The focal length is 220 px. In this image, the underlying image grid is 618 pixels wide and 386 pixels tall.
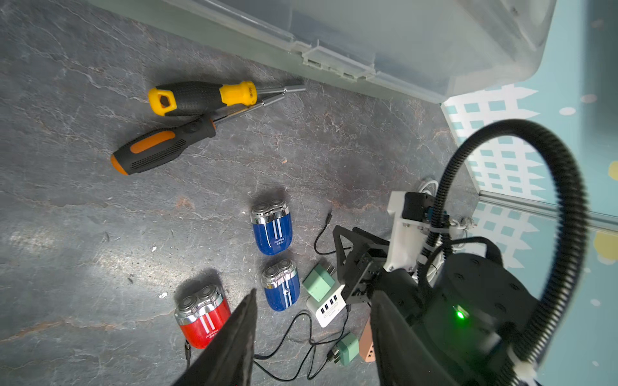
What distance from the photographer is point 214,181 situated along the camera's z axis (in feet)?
0.890

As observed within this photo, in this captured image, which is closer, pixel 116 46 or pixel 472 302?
pixel 472 302

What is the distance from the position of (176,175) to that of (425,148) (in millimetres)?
515

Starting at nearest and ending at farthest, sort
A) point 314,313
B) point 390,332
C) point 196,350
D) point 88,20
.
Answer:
point 390,332, point 88,20, point 196,350, point 314,313

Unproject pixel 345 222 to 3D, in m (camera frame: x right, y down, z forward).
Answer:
(0.066, 0.062, 0.416)

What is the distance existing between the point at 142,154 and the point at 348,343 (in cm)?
49.5

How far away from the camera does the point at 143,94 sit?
0.709 feet

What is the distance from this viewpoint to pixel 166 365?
0.282 meters

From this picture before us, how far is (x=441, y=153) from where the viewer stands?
56.6cm

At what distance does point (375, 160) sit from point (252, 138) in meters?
0.249

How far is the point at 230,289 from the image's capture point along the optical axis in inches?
12.25

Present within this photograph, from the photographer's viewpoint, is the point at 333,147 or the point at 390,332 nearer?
the point at 390,332

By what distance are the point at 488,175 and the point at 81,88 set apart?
950mm

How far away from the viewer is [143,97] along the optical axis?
0.216 metres

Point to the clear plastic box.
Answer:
(401, 40)

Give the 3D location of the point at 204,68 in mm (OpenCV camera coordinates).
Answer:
(-119, -123, 239)

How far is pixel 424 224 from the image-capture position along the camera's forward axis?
241mm

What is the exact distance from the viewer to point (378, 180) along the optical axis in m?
0.445
